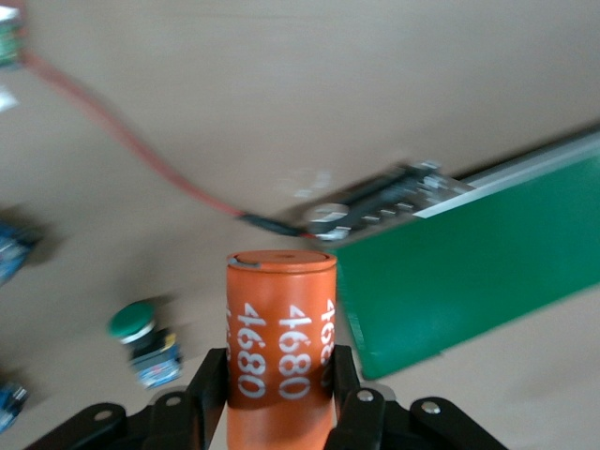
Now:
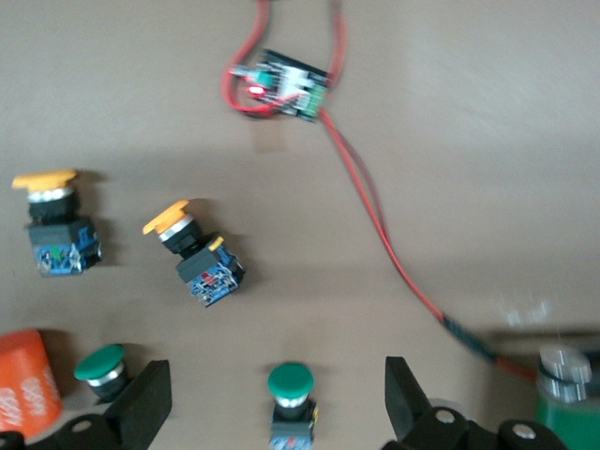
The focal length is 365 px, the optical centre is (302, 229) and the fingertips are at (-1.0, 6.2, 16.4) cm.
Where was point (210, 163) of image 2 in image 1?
out of view
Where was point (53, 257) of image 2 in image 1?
out of view
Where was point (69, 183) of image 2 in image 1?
out of view
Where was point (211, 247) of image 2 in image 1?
out of view
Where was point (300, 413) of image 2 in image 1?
[151, 343]
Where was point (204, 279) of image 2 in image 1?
out of view
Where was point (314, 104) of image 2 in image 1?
[11, 47]
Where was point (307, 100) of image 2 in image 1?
[0, 44]
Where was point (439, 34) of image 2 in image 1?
out of view
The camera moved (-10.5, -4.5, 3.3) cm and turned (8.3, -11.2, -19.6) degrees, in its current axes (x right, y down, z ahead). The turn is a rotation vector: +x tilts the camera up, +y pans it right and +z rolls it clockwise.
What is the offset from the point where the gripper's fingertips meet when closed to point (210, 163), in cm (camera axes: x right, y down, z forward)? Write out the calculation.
Same point in image 1: out of view, so can't triangulate
Depth by eye ≈ 27.7 cm
Right of the camera = (x − centre x) × depth / focal length = (210 − 302) × 27.7 / 365 = -7.0 cm
Down from the camera = (y − centre y) × depth / focal length = (163 − 229) × 27.7 / 365 = -5.0 cm
Offset = (right, down, depth) − fingertips = (-7.0, -5.0, 27.7) − (-1.0, 6.2, 16.4) = (-6.0, -11.2, 11.3) cm
Between the fingers? no
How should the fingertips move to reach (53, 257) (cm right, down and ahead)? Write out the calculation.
Same point in image 1: out of view, so can't triangulate
Depth by eye ≈ 27.7 cm
Right of the camera ≈ -19.2 cm
Down from the camera ≈ 2.2 cm
Offset = (right, down, depth) − fingertips = (-19.2, 2.2, 27.7) − (-1.0, 6.2, 16.4) = (-18.2, -4.0, 11.3) cm
Between the fingers? no
